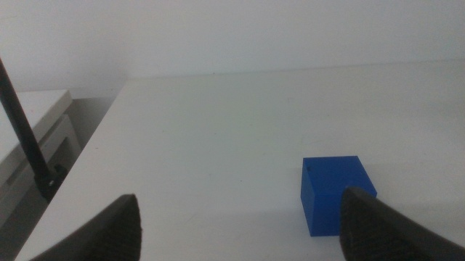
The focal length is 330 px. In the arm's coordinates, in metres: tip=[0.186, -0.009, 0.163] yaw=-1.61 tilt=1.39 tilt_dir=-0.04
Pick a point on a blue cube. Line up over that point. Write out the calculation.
Blue cube: at (331, 173)
Going straight down, the gripper lands: below the picture
Gap right in the picture ≈ 0.080 m
Gap up in the picture ≈ 0.142 m
Picture right, in the arm's axes = (cos(yaw), sin(yaw)) = (cos(-1.61), sin(-1.61)) = (-0.039, -0.999)
Picture up, in the arm's axes = (-sin(yaw), cos(yaw)) = (0.999, -0.039)
Move = gap right × picture right + gap up × picture up = 0.080 × (-0.039, -0.999) + 0.142 × (0.999, -0.039) = (0.139, -0.085) m
New position = tip + move = (0.186, -0.009) + (0.139, -0.085) = (0.325, -0.094) m
Length of the move = √(0.139² + (-0.085)²) = 0.163 m
Lined up before moving (within 0.02 m)? 0.163 ≥ 0.02, so no
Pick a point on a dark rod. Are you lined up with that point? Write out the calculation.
Dark rod: at (10, 101)
Going straight down, the gripper lands: below the picture
Gap right in the picture ≈ -0.280 m
Gap up in the picture ≈ 0.284 m
Picture right, in the arm's axes = (cos(yaw), sin(yaw)) = (cos(-1.61), sin(-1.61)) = (-0.039, -0.999)
Picture up, in the arm's axes = (-sin(yaw), cos(yaw)) = (0.999, -0.039)
Move = gap right × picture right + gap up × picture up = -0.280 × (-0.039, -0.999) + 0.284 × (0.999, -0.039) = (0.295, 0.269) m
New position = tip + move = (0.186, -0.009) + (0.295, 0.269) = (0.481, 0.260) m
Length of the move = √(0.295² + 0.269²) = 0.399 m
Lined up (within 0.02 m)? 0.399 ≥ 0.02, so no
